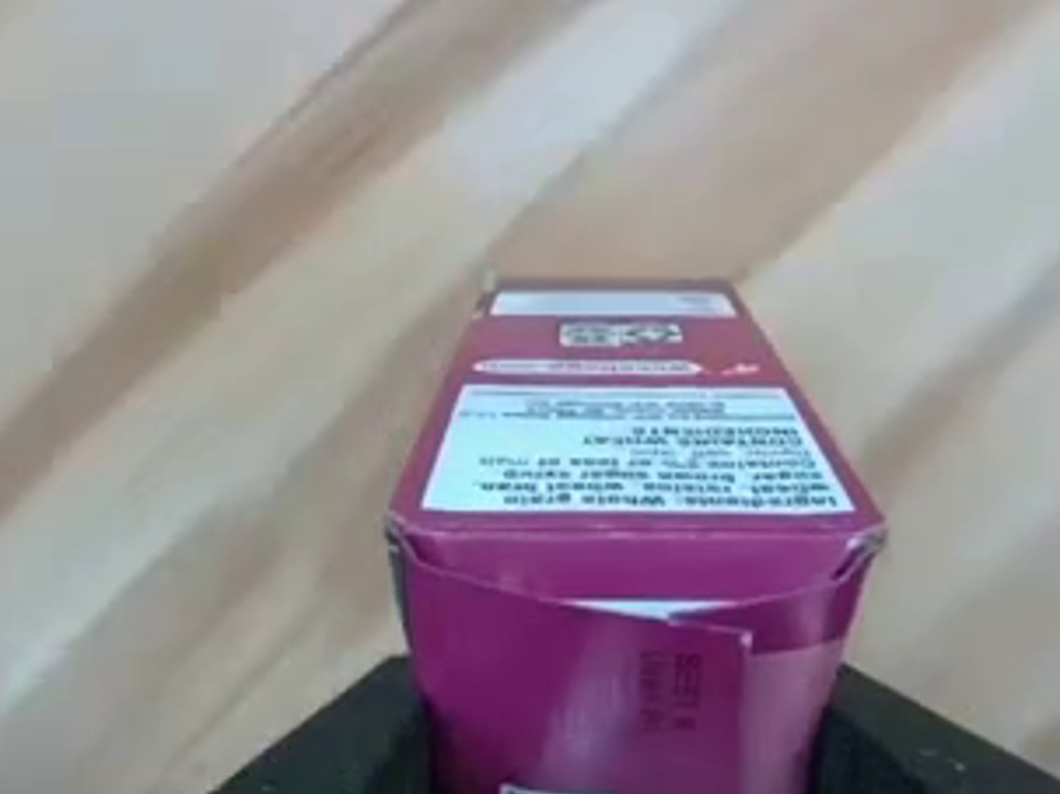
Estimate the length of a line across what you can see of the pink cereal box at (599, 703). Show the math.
Actual span ~ 3.3 cm
Opposite edges: (425, 703), (823, 703)
Span in the image = 823 - 425 = 398 px
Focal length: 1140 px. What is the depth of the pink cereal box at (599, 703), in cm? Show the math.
Distance from the camera = focal length * actual span / span in the image = 1140 * 3.3 / 398 = 9.5 cm
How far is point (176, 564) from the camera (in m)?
0.24
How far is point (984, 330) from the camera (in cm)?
24.0
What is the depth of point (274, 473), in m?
0.23
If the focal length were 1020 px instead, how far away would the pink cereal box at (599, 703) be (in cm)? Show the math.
Distance from the camera = focal length * actual span / span in the image = 1020 * 3.3 / 398 = 8.5 cm
